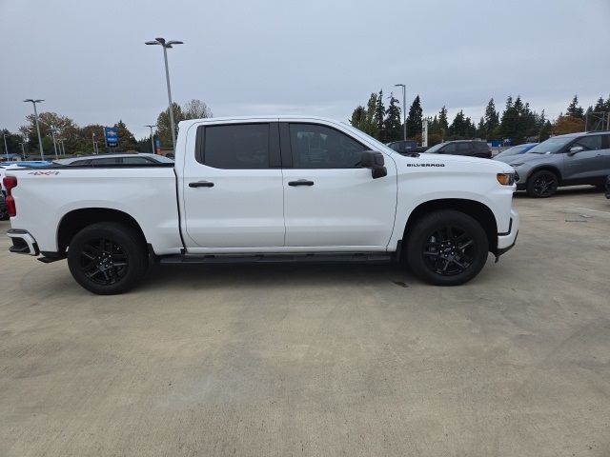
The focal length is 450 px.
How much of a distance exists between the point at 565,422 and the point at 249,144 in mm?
3742

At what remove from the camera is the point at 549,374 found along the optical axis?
315 cm

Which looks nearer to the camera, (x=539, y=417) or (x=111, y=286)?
(x=539, y=417)

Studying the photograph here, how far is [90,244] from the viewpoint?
16.3 feet

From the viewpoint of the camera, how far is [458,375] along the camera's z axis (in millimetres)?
3166

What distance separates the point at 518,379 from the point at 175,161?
383cm

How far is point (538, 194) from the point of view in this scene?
12.1m

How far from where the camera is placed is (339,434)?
260 centimetres

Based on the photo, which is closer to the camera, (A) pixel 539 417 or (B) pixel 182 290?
(A) pixel 539 417

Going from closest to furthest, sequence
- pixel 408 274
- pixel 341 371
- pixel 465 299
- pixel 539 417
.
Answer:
pixel 539 417 → pixel 341 371 → pixel 465 299 → pixel 408 274

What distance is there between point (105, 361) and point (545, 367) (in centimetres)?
333

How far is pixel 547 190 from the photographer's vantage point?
39.7 feet

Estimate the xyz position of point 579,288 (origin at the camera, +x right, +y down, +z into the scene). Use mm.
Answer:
(2934, 648, 4801)

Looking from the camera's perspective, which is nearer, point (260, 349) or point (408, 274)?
point (260, 349)

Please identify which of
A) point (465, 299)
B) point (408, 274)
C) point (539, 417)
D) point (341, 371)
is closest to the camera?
point (539, 417)

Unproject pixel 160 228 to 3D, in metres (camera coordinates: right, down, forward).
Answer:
(-1.56, 0.01, 4.85)

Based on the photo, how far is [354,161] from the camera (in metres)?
4.85

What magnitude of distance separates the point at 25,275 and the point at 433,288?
5.39 m

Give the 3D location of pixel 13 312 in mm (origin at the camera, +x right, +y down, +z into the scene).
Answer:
(-3041, 881, 4684)

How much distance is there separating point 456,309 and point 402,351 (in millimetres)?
1071

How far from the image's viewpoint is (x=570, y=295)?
462cm

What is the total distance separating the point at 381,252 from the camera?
5004 millimetres

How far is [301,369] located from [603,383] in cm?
206
